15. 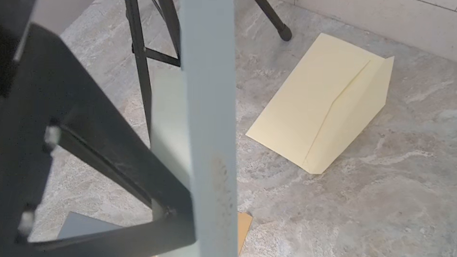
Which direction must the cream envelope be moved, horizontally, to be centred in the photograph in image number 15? Left.
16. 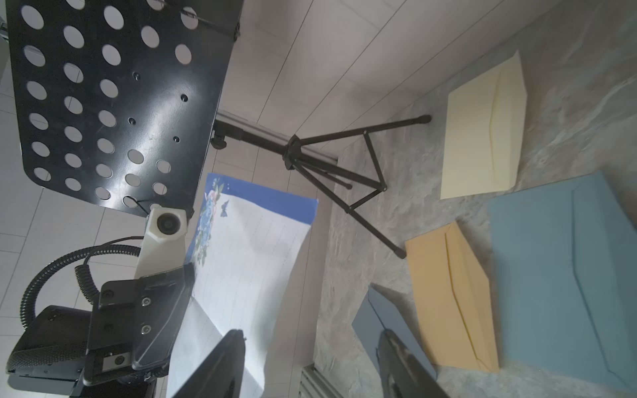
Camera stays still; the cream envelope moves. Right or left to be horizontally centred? Left.
